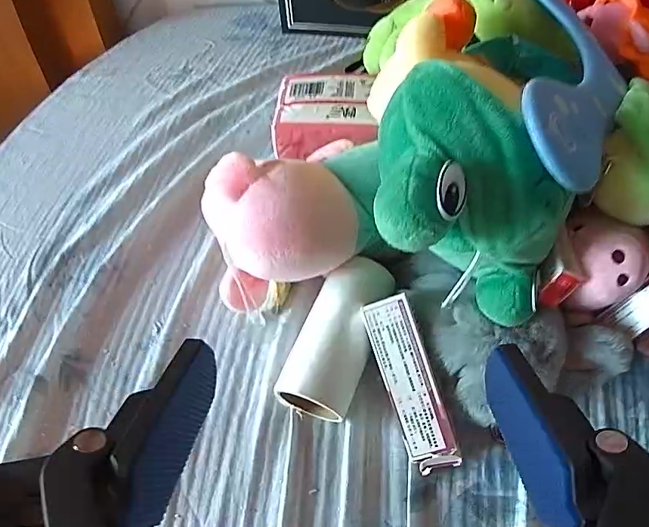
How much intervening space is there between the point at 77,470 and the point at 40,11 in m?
0.768

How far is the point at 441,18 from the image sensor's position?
0.754ft

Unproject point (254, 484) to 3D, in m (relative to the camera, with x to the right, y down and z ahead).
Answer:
(-0.042, 0.133, 0.256)

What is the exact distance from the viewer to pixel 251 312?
323mm

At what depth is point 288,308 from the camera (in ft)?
1.055

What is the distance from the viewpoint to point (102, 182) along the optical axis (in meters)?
0.413

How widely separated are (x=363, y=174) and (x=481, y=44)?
4.65 inches

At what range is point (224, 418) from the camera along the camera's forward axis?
281 mm

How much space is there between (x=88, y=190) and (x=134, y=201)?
62 millimetres

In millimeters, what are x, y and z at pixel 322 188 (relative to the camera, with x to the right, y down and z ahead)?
(-1, -43, 266)

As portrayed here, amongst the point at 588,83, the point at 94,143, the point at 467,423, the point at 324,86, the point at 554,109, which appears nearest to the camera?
the point at 554,109

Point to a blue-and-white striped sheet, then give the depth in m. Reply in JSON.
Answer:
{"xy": [60, 245], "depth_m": 0.373}

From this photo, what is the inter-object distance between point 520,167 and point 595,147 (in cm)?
4.6

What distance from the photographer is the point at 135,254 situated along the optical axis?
0.361 metres

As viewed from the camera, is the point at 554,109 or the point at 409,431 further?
the point at 409,431

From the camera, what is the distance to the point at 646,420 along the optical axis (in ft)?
0.817

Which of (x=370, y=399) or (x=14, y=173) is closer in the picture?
(x=370, y=399)

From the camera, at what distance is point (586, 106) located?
0.191 meters
